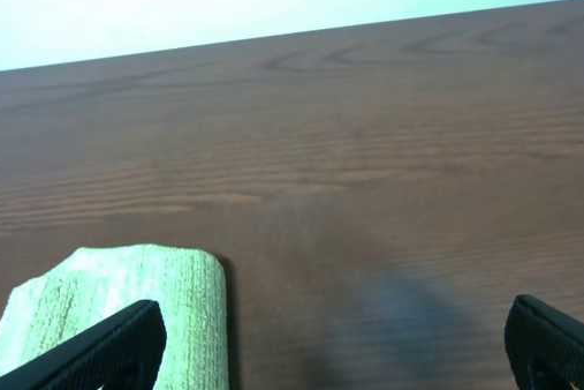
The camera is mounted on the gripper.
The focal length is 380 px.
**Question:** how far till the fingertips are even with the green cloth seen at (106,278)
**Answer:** Approx. 11.2 cm.

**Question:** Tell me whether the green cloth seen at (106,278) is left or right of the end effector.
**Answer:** Left.

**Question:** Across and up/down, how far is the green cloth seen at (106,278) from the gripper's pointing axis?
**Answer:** Left 13.9 cm, down 8.4 cm.

